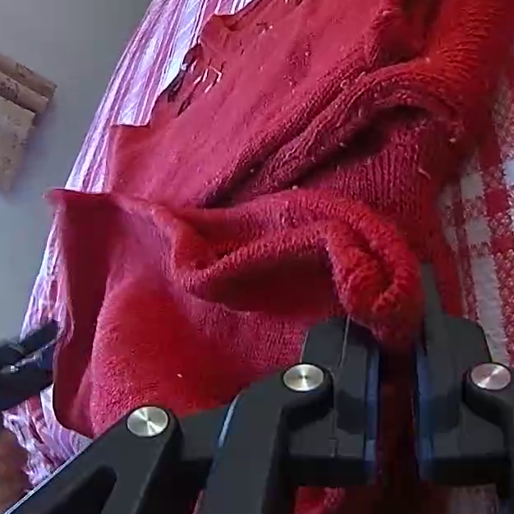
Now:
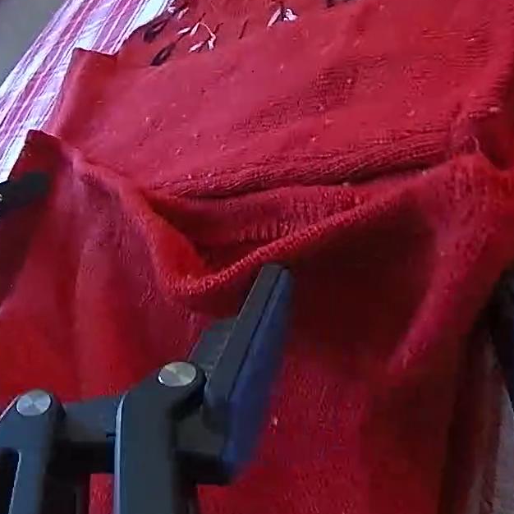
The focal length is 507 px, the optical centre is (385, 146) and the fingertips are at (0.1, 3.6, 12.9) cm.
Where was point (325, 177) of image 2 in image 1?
[290, 129]
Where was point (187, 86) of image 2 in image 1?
[201, 118]
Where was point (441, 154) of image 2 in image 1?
[362, 68]
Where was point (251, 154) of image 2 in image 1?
[244, 142]
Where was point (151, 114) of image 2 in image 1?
[177, 152]
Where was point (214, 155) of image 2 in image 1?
[223, 158]
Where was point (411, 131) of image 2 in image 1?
[339, 61]
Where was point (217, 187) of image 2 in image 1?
[224, 180]
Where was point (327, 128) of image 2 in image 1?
[293, 95]
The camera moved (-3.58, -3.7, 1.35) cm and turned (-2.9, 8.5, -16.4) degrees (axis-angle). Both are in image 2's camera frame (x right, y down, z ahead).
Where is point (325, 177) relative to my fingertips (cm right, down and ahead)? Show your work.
In image 1: (290, 129)
Lens distortion: small
With the camera's turn undone = (290, 129) rotated by (2.9, -8.5, 16.4) degrees = (223, 64)
Parallax in y = 64 − 177 = -113 px
Pixels from centre = 64 − 146 = -82 px
Depth = (focal length × move down − pixels from centre × move ahead) / parallax = (507 × (-3.7) − (-82) × 1.35) / (-113) = (-1875.9 − (-110.7)) / (-113) = -1765.2 / (-113) = 15.6 cm
Right of the camera = (x − centre x) × depth / focal length = (325 − 385) × 15.6 / 507 = -1.8 cm
Down from the camera = (y − centre y) × depth / focal length = (177 − 146) × 15.6 / 507 = 1.0 cm
Offset = (right, down, depth) − fingertips = (-1.8, 1.0, 15.6) − (0.1, 3.6, 12.9) = (-1.9, -2.6, 2.7) cm
Between the fingers? no
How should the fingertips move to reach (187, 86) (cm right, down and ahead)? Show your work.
In image 1: (201, 118)
Lens distortion: noticeable, but triangulation still works here
With the camera's turn undone = (201, 118) rotated by (2.9, -8.5, 16.4) degrees = (131, 24)
Parallax in y = 24 − 86 = -62 px
Pixels from centre = 24 − 146 = -122 px
Depth = (focal length × move down − pixels from centre × move ahead) / parallax = (507 × (-3.7) − (-122) × 1.35) / (-62) = (-1875.9 − (-164.7)) / (-62) = -1711.2 / (-62) = 27.6 cm
Right of the camera ≈ -11.5 cm
Down from the camera ≈ -3.5 cm
Offset = (right, down, depth) − fingertips = (-11.5, -3.5, 27.6) − (0.1, 3.6, 12.9) = (-11.6, -7.1, 14.7) cm
Between the fingers? no
